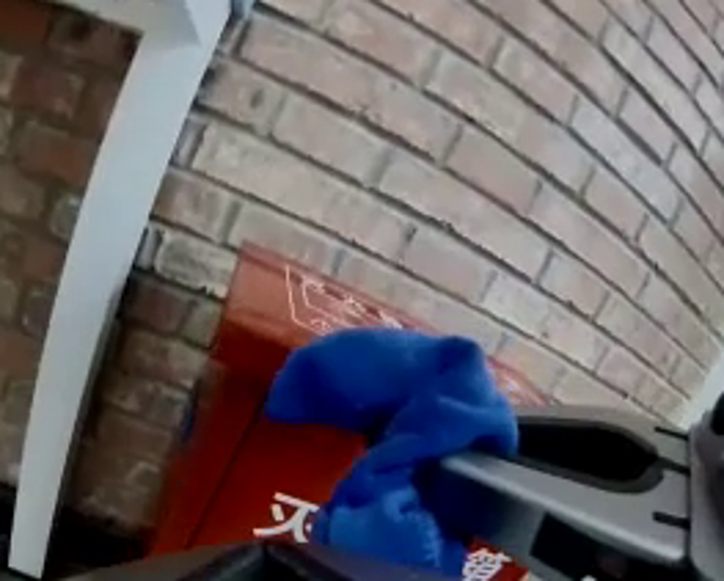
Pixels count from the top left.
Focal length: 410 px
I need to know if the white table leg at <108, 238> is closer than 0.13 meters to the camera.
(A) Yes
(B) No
B
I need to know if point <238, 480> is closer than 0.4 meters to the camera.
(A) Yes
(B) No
A
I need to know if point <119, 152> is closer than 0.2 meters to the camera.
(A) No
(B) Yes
A
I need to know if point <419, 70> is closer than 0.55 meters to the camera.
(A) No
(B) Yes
B
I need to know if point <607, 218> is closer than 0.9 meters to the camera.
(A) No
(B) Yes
B
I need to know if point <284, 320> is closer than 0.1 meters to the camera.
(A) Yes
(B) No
B
